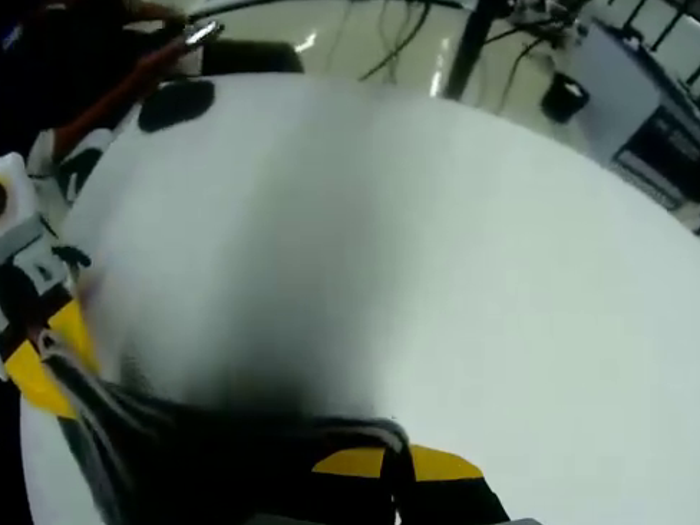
Work out how far the surface at x=162, y=152 is from the camera's viewpoint. Answer: Its depth is about 252 millimeters.
Work out how far the surface at x=626, y=158 is from the camera's viewpoint. Answer: Its depth is about 1197 millimeters.
Work out how far the surface at x=426, y=258 is from the camera's viewpoint. Answer: Its depth is about 208 millimeters.
Work out how far the surface at x=377, y=159 is from the camera's viewpoint. Answer: Its depth is about 245 millimeters.
Work out how far the surface at x=426, y=306 is from the camera's viewpoint. Answer: Its depth is about 194 millimeters.
Work out how far the surface at x=620, y=162 is from the camera's viewpoint. Answer: Its depth is about 1251 millimeters.
Distance from the surface at x=162, y=152 to the surface at x=626, y=158? Answer: Somewhere around 2123 millimeters.
